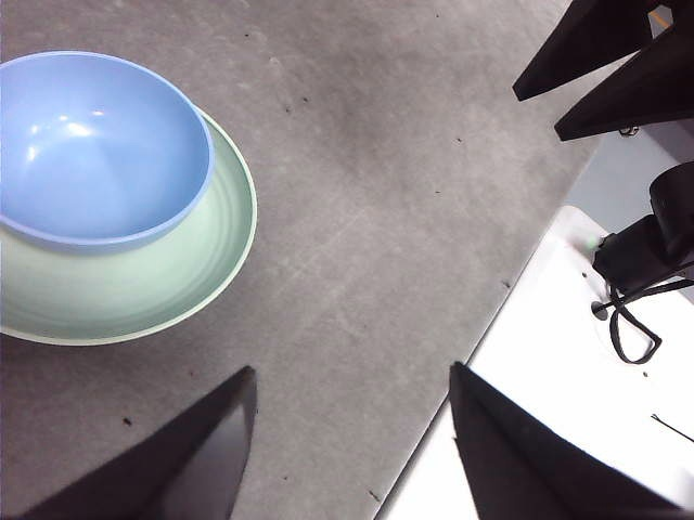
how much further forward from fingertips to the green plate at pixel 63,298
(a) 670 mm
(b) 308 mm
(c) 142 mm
(c)
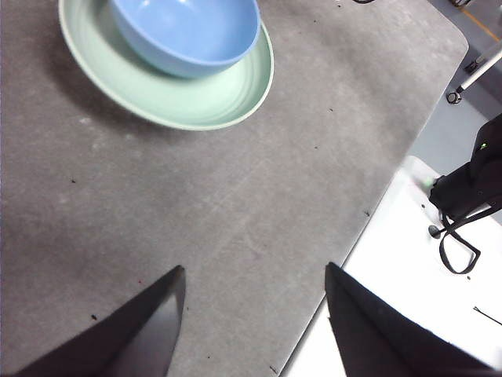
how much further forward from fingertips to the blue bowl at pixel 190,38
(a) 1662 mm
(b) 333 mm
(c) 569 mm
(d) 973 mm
(b)
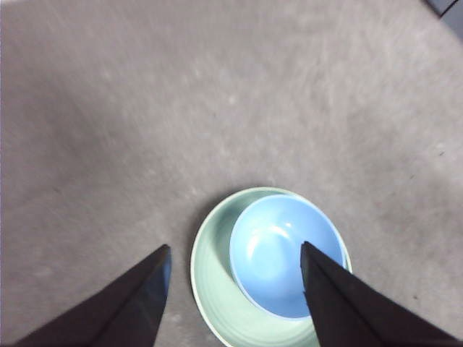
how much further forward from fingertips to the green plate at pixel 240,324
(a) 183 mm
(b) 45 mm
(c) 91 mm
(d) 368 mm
(a)
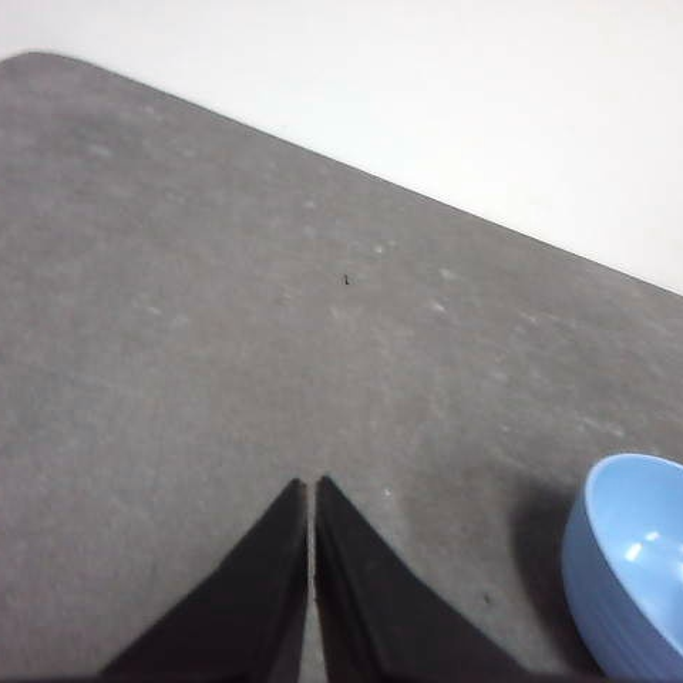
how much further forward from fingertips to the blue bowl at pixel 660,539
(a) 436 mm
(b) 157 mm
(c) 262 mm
(b)
